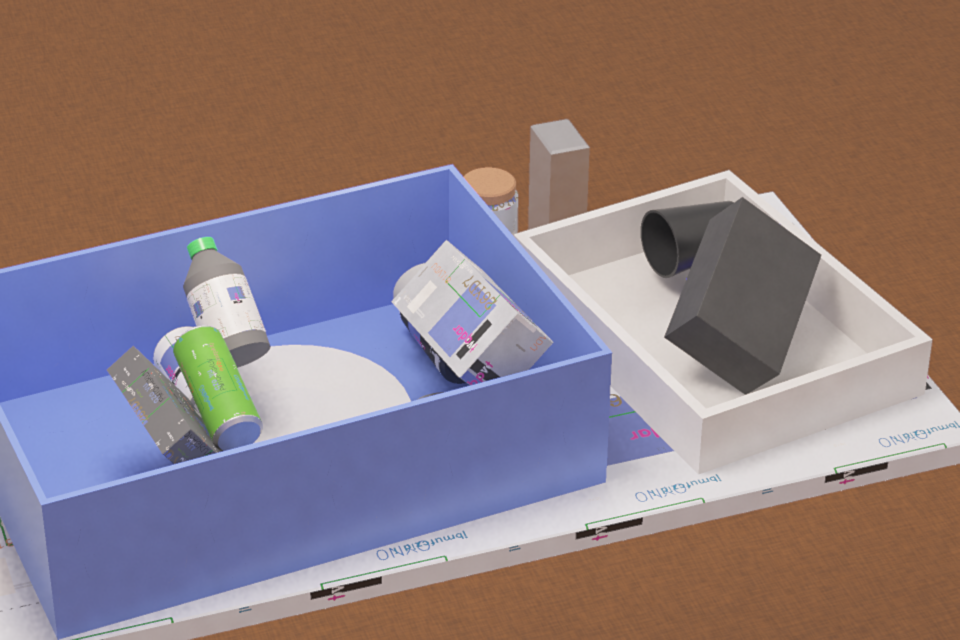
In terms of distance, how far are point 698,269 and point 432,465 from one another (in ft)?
1.422

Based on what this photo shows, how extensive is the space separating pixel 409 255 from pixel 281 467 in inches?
19.77

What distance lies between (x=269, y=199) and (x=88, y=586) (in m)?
2.474

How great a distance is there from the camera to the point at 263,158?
4936 millimetres

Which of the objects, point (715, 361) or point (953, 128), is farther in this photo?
point (953, 128)

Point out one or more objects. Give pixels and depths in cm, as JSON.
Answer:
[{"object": "box", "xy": [743, 296], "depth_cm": 270.3}]

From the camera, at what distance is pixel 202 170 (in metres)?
4.896

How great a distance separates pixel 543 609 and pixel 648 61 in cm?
176.7

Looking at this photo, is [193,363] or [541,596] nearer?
[193,363]

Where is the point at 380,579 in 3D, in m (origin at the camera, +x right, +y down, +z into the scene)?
(-0.101, 0.262, 2.493)

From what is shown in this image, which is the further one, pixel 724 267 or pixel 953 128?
pixel 953 128

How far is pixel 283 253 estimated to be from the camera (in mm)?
2769

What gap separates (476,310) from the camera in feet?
8.313

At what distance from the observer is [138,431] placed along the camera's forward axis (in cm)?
267.4

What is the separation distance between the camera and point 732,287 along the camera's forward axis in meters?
2.700

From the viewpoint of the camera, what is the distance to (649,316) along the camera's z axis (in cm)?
286.0

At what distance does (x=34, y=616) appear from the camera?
2.434 m

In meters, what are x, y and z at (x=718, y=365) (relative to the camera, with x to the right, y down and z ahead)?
(0.262, 0.050, 2.712)
